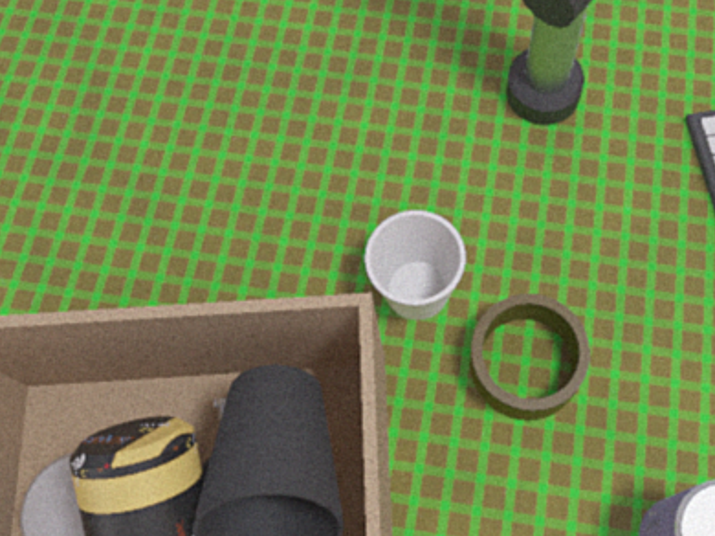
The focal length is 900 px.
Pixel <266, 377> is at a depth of 59.9 centimetres.
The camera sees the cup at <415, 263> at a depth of 77.1 centimetres.
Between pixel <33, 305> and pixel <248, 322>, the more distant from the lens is pixel <33, 305>.
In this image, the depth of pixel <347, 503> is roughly 71.2 centimetres.
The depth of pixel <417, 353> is 74.9 centimetres.
